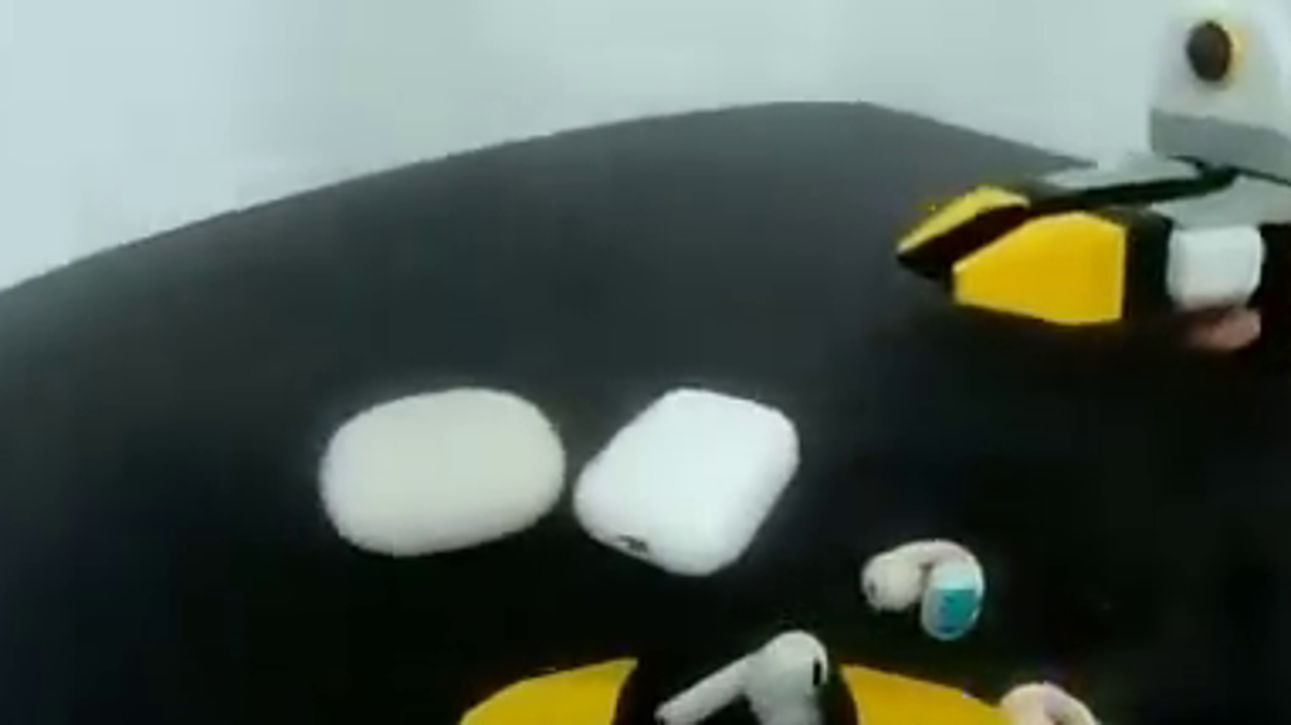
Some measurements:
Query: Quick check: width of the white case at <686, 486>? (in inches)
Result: 1.7 inches.
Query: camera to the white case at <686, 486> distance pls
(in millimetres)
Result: 166 millimetres.
